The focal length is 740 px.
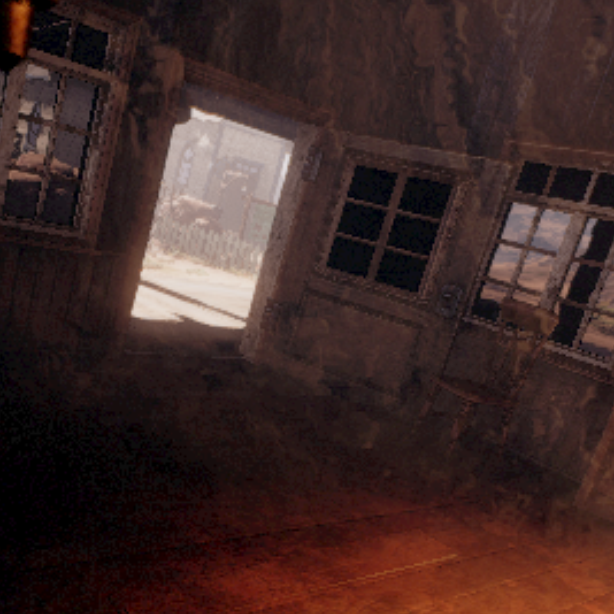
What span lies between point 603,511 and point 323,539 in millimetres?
2597

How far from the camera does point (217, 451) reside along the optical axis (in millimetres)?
4356

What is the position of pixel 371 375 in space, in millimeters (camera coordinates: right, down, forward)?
(511, 619, 6484)

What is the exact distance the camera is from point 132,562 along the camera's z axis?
111 inches

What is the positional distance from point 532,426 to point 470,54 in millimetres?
3340

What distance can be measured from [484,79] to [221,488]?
4.75m

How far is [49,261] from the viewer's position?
5152 mm

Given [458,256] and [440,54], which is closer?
[458,256]

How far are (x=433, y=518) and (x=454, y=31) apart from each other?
15.6 ft

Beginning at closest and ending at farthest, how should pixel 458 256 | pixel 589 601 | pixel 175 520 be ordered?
pixel 175 520 → pixel 589 601 → pixel 458 256

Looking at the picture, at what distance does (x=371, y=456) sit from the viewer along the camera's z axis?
5169 mm

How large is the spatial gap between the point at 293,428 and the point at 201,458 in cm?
119

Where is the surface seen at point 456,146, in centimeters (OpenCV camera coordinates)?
(127, -141, 714)

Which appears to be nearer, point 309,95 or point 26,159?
point 309,95

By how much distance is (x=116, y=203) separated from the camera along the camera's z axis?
5470mm

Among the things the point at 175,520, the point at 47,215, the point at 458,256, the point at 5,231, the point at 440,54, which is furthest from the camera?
the point at 47,215

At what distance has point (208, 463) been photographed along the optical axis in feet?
13.5

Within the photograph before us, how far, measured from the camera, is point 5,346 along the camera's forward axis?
5070 mm

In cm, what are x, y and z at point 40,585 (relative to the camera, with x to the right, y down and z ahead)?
(-97, 101, 246)

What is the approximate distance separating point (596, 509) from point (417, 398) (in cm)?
157

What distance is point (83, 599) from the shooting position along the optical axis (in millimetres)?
2470

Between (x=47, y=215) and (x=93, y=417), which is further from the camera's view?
(x=47, y=215)

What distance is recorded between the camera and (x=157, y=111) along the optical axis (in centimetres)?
550
